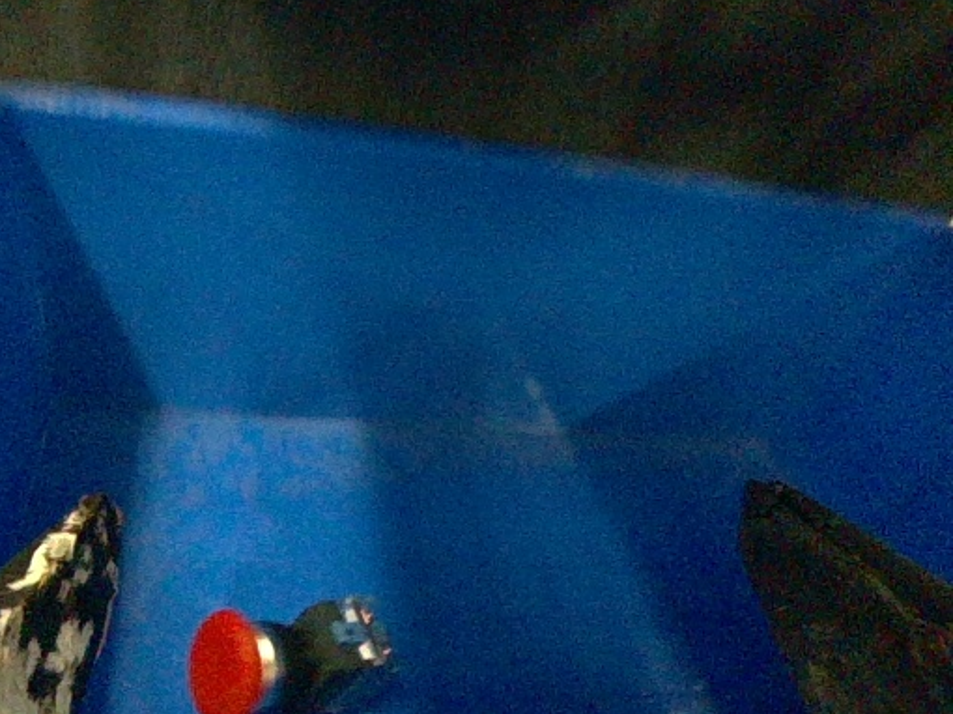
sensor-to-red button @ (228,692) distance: 10in.
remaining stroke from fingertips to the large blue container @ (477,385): 11in.
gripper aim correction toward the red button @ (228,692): Left by 2in, then down by 6in.
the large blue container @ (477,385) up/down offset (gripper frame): Down by 6in.
